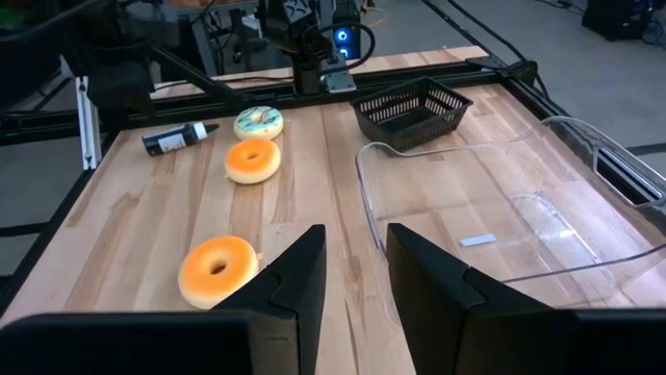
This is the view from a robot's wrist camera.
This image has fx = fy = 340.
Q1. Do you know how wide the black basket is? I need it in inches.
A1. 6.4 inches

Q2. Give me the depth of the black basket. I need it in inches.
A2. 23.0 inches

